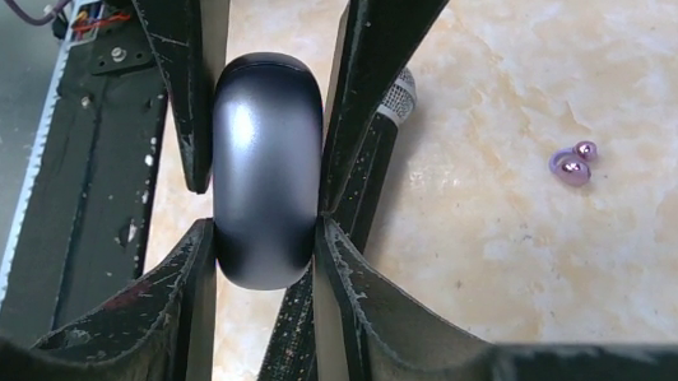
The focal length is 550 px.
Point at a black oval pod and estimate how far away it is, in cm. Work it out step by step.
Position in the image: (269, 111)
Opposite edges: (267, 54), (267, 288)
Size in pixels = 288 − 54 = 234 px
Real size ≈ 5.8 cm
Distance = focal length × real size ÷ size in pixels = 550 × 5.8 ÷ 234 = 13.6 cm
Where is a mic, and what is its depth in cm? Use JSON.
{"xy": [288, 368], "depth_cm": 31.1}
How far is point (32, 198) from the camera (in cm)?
47.0
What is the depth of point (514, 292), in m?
0.321
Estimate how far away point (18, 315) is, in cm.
41.9
